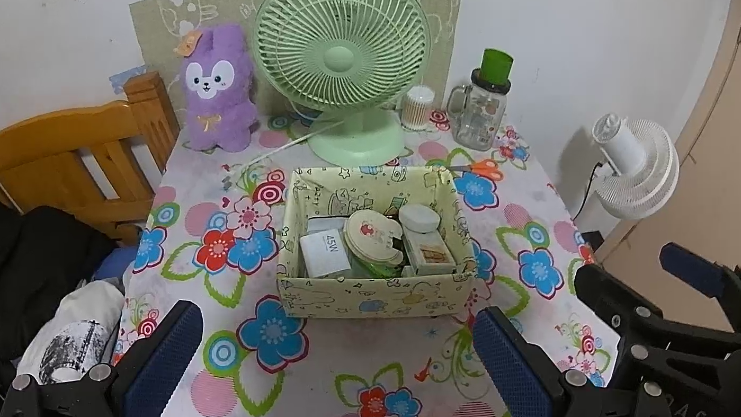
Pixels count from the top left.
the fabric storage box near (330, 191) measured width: 19.7 centimeters
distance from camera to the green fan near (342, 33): 31.8 centimeters
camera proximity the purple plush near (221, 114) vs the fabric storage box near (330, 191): the fabric storage box
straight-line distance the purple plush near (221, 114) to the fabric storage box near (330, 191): 25.4 centimeters
